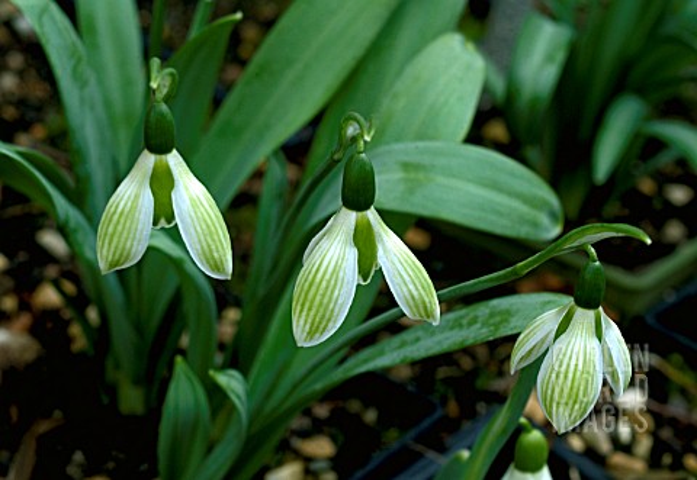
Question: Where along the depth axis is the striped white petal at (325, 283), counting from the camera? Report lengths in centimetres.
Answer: 31.4 cm from the camera.

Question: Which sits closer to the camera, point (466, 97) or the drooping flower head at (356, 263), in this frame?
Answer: That would be the drooping flower head at (356, 263).

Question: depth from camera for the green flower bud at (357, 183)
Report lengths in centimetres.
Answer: Depth: 31.8 cm.

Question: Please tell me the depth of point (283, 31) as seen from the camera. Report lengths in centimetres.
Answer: Estimated at 45.9 cm.

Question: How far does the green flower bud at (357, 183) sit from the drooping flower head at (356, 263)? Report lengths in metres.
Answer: approx 0.015 m

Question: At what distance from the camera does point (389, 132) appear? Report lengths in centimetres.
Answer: Somewhere near 45.0 cm.

